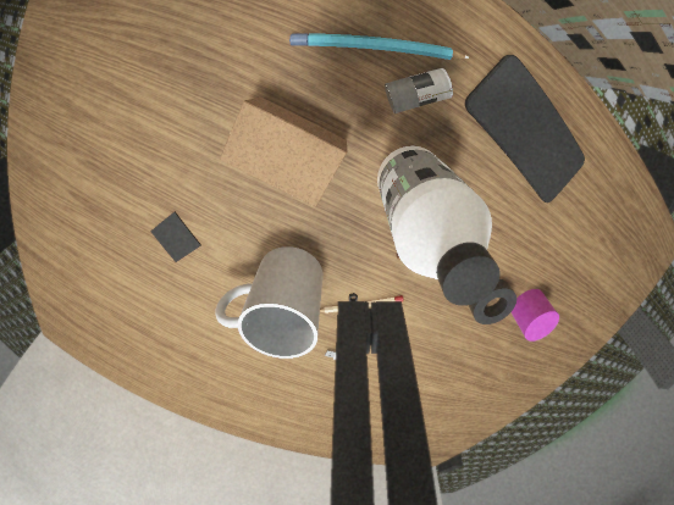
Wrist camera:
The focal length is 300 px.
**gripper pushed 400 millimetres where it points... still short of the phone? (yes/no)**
no

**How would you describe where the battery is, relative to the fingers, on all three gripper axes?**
right: 45 millimetres, up: 87 millimetres, forward: 138 millimetres

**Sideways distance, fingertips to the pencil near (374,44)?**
right: 11 millimetres

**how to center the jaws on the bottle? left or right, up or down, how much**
right: 38 millimetres, up: 22 millimetres

